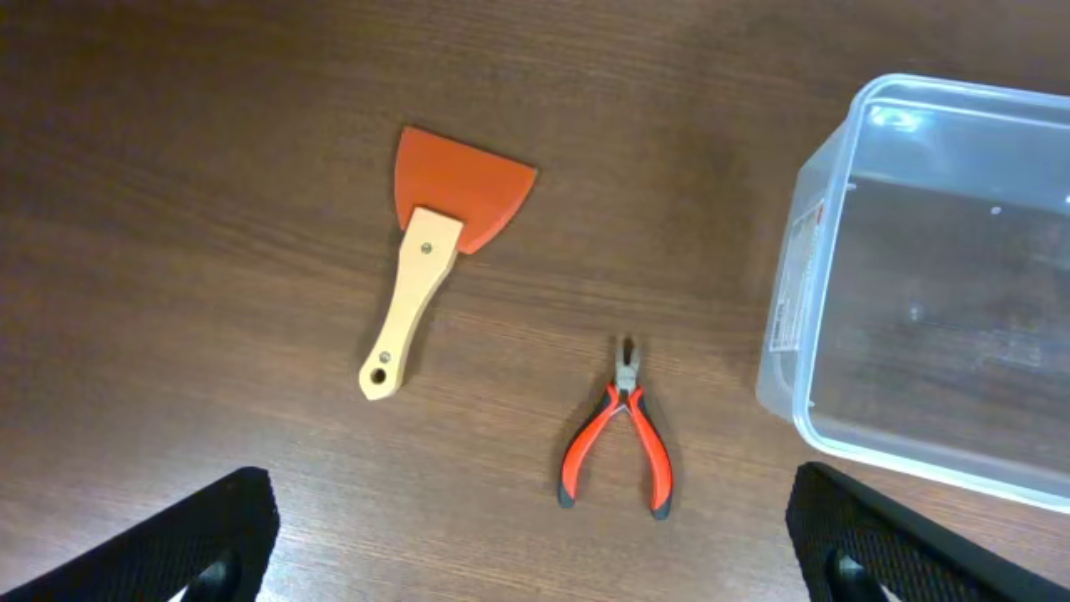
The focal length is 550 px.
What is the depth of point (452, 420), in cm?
36.1
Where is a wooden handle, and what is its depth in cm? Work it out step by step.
Position in the image: (428, 243)
Edge pixels: (379, 398), (440, 214)
Size in the image = sqrt((440 - 379)**2 + (398 - 214)**2) = 194 px
Real size ~ 12.6 cm
Depth = focal length * real size / size in the image = 550 * 12.6 / 194 = 35.7 cm
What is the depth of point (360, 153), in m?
0.39
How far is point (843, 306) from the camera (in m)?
0.35
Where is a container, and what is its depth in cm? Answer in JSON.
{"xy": [915, 373], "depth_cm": 33.9}
